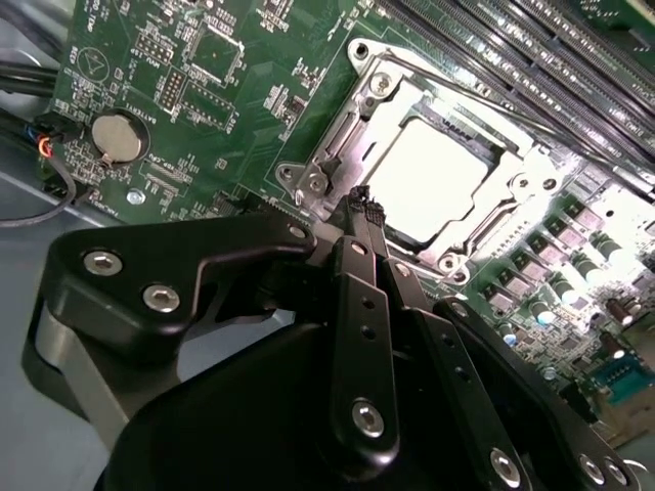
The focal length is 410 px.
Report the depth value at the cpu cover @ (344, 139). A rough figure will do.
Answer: 16 cm
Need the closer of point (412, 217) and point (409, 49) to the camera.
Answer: Point (409, 49)
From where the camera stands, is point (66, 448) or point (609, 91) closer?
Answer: Point (609, 91)
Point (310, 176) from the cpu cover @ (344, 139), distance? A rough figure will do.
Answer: 2 cm
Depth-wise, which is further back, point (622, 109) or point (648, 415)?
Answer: Point (648, 415)
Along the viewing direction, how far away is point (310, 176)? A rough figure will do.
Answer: 17 cm
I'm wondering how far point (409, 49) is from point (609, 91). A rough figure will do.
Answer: 7 cm
